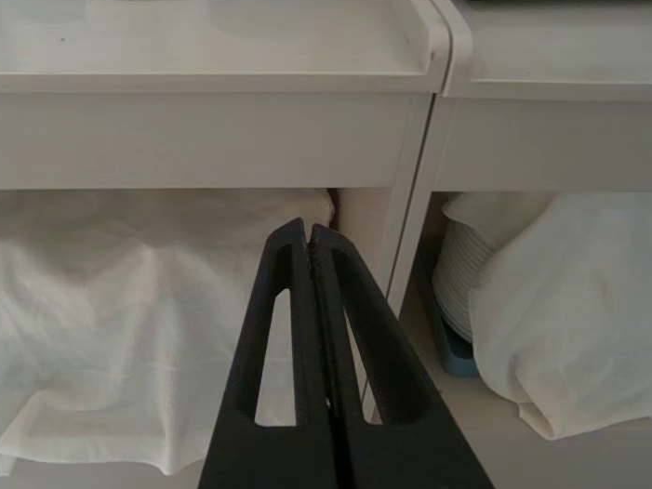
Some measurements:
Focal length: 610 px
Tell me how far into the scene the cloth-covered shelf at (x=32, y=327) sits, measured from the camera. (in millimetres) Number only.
691
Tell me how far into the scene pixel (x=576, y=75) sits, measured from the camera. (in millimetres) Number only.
465
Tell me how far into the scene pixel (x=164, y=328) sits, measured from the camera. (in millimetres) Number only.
697
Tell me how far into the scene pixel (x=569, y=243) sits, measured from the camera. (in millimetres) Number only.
715
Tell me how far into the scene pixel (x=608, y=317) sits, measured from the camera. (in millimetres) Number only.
782
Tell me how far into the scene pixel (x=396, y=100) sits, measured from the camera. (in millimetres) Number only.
461
